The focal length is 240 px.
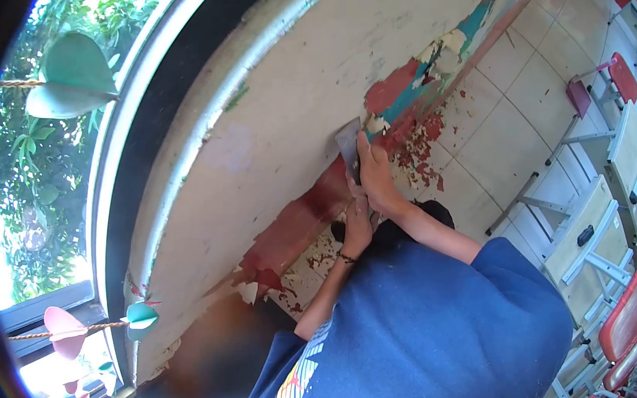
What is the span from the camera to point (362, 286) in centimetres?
34.9

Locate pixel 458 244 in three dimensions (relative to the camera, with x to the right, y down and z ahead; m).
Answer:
(0.238, 0.080, 0.347)

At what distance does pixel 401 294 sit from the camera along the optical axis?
0.25 metres

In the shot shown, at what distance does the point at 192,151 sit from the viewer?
14.2 centimetres

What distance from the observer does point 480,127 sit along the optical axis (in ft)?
3.93

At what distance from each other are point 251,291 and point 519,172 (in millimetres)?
1630

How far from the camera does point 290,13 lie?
11.0cm

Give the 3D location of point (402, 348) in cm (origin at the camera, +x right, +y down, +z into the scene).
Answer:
(7.7, 14.4, 18.2)

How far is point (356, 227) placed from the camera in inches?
16.39

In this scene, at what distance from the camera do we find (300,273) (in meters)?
1.70

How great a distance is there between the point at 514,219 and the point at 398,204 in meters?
1.35

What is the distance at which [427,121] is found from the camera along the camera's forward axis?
1.27m

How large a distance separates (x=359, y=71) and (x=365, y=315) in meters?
0.29

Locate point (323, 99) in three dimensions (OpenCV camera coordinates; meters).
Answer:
(0.003, -0.098, 0.219)

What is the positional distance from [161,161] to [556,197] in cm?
182.6

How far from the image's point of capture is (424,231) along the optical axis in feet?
1.17
